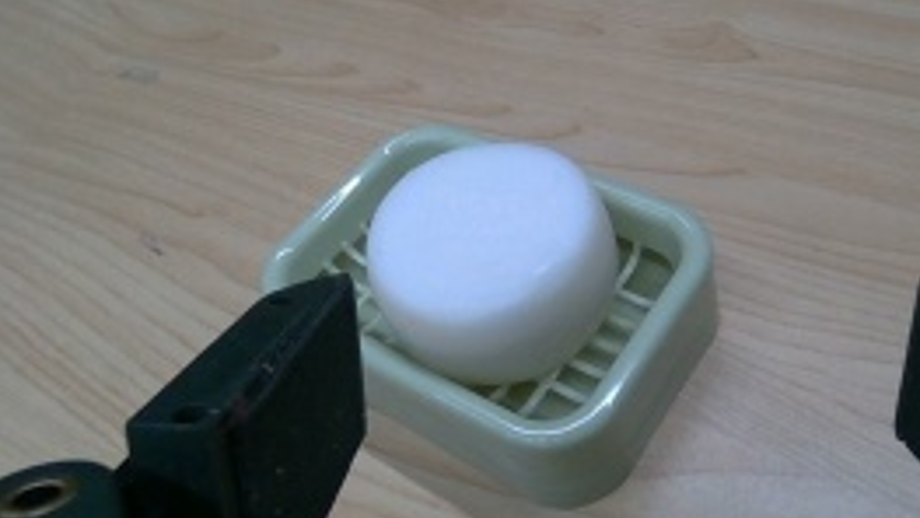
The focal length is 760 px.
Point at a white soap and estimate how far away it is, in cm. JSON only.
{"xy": [491, 232], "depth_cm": 19.4}
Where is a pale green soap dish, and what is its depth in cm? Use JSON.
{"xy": [550, 432], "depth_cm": 18.0}
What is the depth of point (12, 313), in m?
0.283
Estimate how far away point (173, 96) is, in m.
0.353
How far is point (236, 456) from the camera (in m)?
0.069
